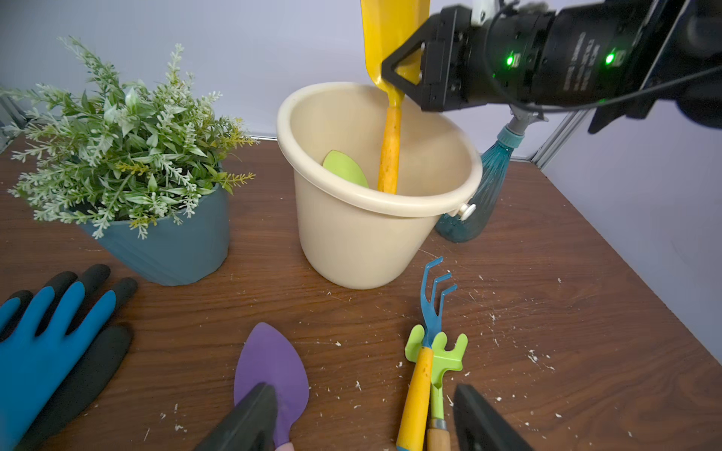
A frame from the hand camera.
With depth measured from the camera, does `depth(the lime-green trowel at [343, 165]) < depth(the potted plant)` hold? No.
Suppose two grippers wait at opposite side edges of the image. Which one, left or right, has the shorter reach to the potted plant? Left.
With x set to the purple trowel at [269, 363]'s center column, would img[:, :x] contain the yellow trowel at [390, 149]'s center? No.
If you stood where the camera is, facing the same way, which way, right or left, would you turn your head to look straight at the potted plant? Left.
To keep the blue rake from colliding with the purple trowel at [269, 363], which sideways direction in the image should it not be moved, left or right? Left.
